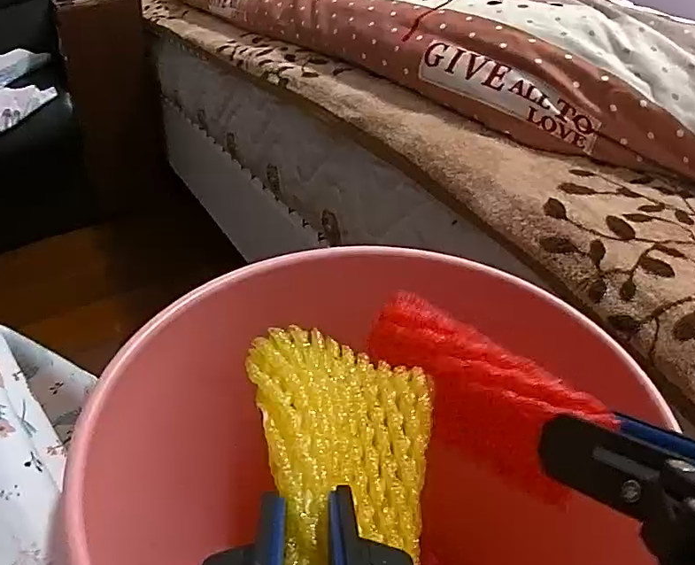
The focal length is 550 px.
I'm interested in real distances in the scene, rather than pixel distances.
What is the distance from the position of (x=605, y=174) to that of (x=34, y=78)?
121.8cm

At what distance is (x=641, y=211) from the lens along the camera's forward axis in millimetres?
370

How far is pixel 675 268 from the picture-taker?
1.046 ft

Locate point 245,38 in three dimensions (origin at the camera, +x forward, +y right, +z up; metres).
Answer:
(0.790, -0.151, 0.389)

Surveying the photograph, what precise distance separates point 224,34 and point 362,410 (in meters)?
0.859

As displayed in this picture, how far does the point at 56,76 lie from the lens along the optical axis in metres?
1.067

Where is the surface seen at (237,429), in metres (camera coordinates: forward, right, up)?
(0.248, -0.052, -0.069)

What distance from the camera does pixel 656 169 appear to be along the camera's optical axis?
41.0cm

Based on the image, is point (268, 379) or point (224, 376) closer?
point (268, 379)

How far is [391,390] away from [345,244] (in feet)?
1.578

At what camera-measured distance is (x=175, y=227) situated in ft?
3.951

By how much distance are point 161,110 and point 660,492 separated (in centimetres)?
124.9

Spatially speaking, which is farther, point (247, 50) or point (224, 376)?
point (247, 50)

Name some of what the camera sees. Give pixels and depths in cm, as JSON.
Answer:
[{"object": "red foam netting", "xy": [467, 403], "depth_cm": 16.3}, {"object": "round pink plastic bucket", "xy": [127, 456], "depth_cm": 17.5}]

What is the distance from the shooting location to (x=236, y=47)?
75.4 centimetres

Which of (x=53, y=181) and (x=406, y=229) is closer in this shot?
(x=406, y=229)

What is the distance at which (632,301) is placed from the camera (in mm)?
319

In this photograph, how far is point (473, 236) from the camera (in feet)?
1.457
